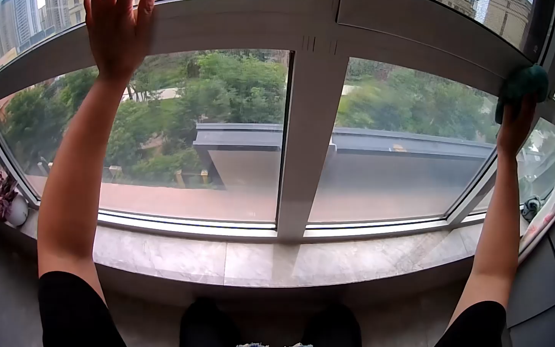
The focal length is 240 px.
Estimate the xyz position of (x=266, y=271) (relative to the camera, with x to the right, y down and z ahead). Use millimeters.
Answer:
(-29, 253, 566)

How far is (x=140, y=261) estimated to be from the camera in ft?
1.771

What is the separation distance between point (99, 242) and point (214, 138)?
19.80 inches

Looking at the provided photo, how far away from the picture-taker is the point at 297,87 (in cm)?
30.0

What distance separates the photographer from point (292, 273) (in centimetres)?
56.5

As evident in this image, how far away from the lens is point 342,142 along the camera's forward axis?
26.91 inches

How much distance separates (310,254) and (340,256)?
8.4cm

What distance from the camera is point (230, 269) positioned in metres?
0.563

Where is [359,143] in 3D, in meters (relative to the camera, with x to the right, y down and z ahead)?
(0.252, -0.092, 0.693)

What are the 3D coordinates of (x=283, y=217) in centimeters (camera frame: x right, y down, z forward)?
(1.3, 10.2, 53.6)

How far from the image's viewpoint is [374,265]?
58.2 centimetres

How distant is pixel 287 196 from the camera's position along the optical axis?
471 mm

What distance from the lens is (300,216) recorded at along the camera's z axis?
1.766 ft

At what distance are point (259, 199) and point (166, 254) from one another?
0.314 metres

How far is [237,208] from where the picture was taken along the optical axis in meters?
0.635
